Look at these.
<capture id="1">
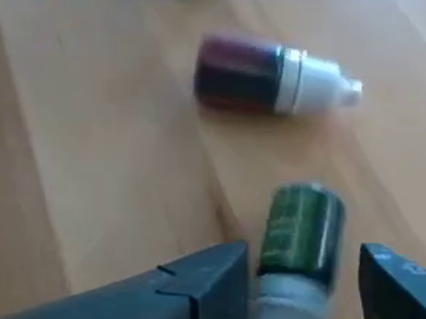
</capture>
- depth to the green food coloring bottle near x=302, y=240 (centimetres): 10.6
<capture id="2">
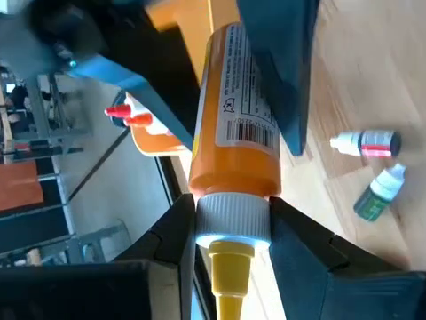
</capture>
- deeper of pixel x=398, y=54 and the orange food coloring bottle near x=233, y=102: pixel x=398, y=54
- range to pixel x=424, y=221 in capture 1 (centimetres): 12.9
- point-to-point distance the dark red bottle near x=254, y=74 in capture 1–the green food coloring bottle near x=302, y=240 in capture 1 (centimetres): 5.1
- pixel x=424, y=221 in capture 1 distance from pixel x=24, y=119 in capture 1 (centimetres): 11.7
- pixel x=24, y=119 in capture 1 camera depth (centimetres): 14.0
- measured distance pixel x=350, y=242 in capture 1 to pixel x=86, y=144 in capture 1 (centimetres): 7.8
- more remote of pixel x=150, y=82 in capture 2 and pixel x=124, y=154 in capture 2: pixel x=124, y=154 in capture 2
